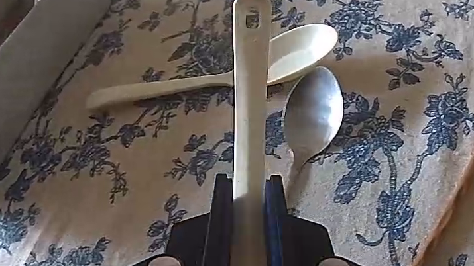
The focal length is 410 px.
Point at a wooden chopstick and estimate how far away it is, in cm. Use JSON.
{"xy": [428, 243], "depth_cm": 14.9}
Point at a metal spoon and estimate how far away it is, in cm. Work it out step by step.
Pixel: (314, 103)
Endpoints: (283, 127), (339, 127)
Apparent size = 339 - 283 = 56 px
True size ≈ 2.8 cm
Depth = focal length * true size / apparent size = 410 * 2.8 / 56 = 20.5 cm
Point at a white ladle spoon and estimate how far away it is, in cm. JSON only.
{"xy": [296, 49], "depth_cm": 21.6}
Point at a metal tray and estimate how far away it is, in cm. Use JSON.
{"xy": [1, 52], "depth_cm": 22.4}
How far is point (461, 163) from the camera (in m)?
0.169
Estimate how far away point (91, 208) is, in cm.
20.1
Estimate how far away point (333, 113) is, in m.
0.195
